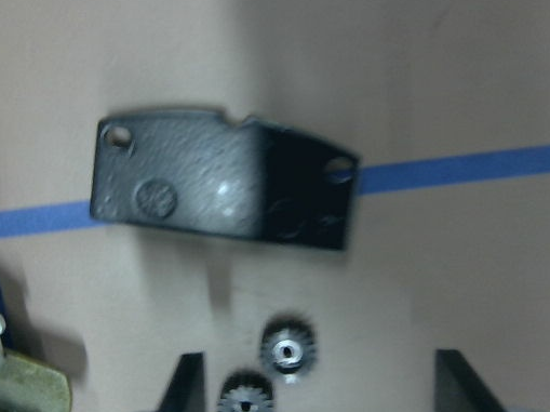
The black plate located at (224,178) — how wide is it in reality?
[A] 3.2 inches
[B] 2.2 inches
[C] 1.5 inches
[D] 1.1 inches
[C] 1.5 inches
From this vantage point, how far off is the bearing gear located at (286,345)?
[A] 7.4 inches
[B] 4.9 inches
[A] 7.4 inches
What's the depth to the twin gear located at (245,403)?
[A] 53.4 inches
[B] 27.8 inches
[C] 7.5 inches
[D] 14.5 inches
[C] 7.5 inches
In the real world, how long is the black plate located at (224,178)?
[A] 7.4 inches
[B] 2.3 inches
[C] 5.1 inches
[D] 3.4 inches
[D] 3.4 inches
